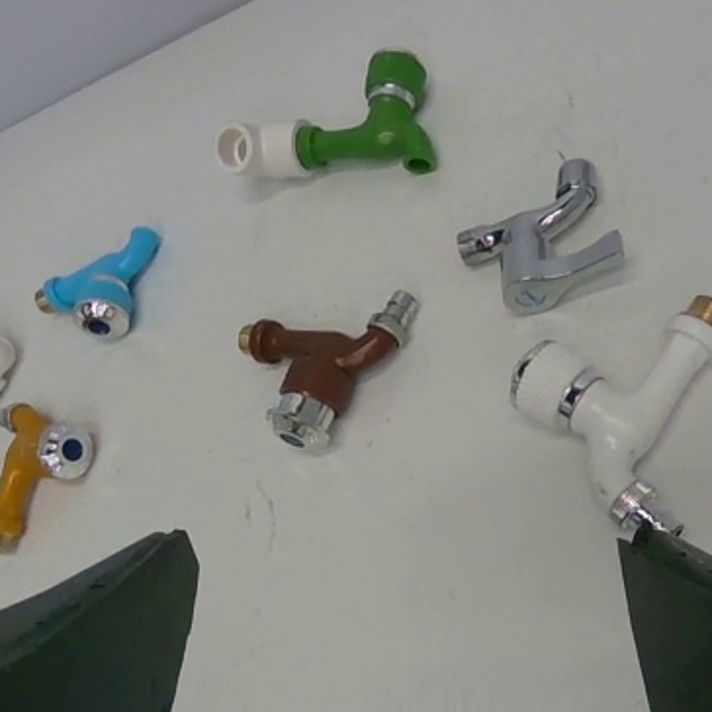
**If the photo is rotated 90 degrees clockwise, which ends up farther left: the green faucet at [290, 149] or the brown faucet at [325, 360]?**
the brown faucet

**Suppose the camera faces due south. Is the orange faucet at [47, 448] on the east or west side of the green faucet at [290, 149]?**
east

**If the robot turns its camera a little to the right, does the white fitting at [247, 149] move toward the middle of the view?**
no

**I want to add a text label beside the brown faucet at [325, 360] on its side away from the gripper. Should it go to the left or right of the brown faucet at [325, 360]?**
left

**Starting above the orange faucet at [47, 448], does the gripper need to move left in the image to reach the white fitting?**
no

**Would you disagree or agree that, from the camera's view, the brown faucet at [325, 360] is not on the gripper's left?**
disagree

